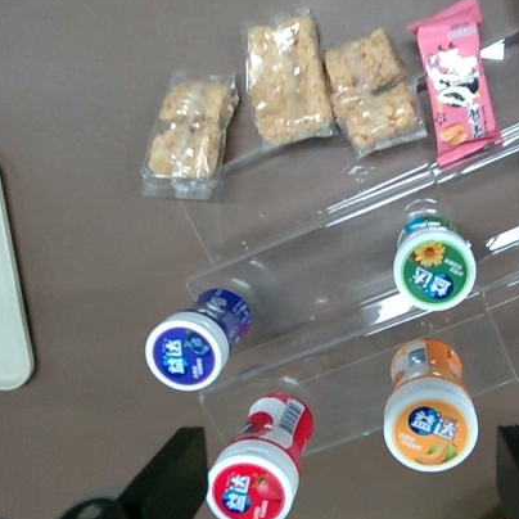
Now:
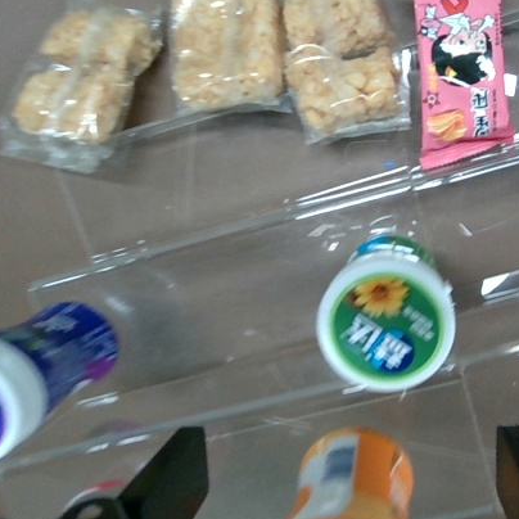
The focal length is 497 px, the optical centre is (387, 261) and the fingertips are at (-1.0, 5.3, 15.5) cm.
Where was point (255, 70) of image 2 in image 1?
[315, 112]
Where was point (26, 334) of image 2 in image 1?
[204, 309]
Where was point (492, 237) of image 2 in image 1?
[495, 206]
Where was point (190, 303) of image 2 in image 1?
[295, 278]
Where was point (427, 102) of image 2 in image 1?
[437, 120]
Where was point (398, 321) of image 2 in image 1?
[441, 267]
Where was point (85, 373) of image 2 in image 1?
[238, 332]
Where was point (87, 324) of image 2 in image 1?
[232, 300]
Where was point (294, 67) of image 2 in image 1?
[340, 105]
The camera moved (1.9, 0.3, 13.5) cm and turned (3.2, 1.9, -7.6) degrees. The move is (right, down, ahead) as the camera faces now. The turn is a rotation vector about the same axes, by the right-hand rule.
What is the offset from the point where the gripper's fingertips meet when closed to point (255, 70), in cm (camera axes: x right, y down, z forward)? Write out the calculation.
Same point in image 1: (315, 112)
Lens distortion: small
Corrected for the turn = (315, 112) rotated by (-3.2, -1.9, 7.6) degrees = (318, 132)
Parallax in x = 318 - 255 = 63 px
Pixels from centre = 318 - 387 = -69 px
Depth = (focal length × move right - pixels from centre × move ahead) / parallax = (497 × 1.9 - (-69) × 13.5) / 63 = (944.3 - (-931.5)) / 63 = 1875.8 / 63 = 29.8 cm
Right of the camera ≈ -8.0 cm
Down from the camera ≈ -11.6 cm
Offset = (right, down, depth) - fingertips = (-8.0, -11.6, 29.8) - (-1.0, 5.3, 15.5) = (-7.0, -16.9, 14.3) cm
Between the fingers? no
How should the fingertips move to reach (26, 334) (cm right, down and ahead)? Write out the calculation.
Same point in image 1: (204, 309)
Lens distortion: small
Corrected for the turn = (204, 309) rotated by (-3.2, -1.9, 7.6) degrees = (177, 312)
Parallax in x = 177 - 26 = 151 px
Pixels from centre = 177 - 387 = -210 px
Depth = (focal length × move right - pixels from centre × move ahead) / parallax = (497 × 1.9 - (-210) × 13.5) / 151 = (944.3 - (-2835)) / 151 = 3779.3 / 151 = 25.0 cm
Right of the camera ≈ -18.4 cm
Down from the camera ≈ 3.7 cm
Offset = (right, down, depth) - fingertips = (-18.4, 3.7, 25.0) - (-1.0, 5.3, 15.5) = (-17.4, -1.6, 9.5) cm
Between the fingers? no
